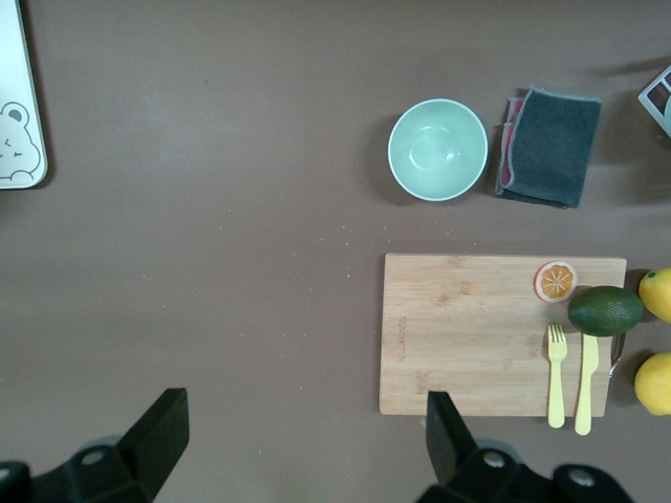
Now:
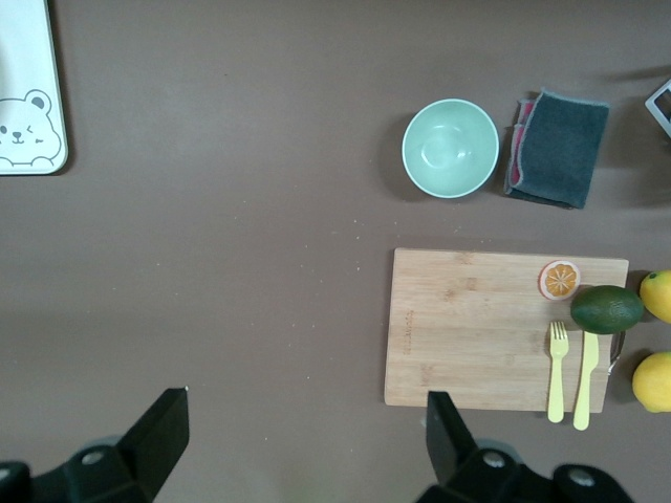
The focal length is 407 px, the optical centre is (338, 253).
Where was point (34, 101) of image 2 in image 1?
[11, 113]
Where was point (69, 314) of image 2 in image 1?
[55, 330]
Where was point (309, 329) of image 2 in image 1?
[301, 339]
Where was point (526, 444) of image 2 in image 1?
[527, 451]
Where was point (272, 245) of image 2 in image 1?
[259, 254]
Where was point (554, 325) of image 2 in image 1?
[551, 328]
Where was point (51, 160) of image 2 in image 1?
[31, 174]
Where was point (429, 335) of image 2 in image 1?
[423, 342]
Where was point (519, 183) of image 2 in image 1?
[510, 184]
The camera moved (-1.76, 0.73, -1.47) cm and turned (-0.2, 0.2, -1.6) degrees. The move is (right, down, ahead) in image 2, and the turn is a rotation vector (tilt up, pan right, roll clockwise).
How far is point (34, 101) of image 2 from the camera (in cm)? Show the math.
In image 1: (11, 113)
Lens distortion: small
With the camera's turn undone = (11, 113) rotated by (0.2, -0.2, 1.6) degrees = (12, 102)
Parallax in x = 12 - 34 = -22 px
Pixels from centre = 12 - 338 = -326 px
Depth = (focal length * move right - pixels from centre * move ahead) / parallax = (407 * (-1.76) - (-326) * (-1.47)) / (-22) = (-716.32 - 479.22) / (-22) = -1195.54 / (-22) = 54.3 cm
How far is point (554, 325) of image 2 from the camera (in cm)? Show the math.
In image 1: (551, 328)
Lens distortion: small
With the camera's turn undone = (551, 328) rotated by (0.2, -0.2, 1.6) degrees = (547, 332)
Parallax in x = 547 - 554 = -7 px, too small to triangulate
Estimated depth ~ 57.5 cm
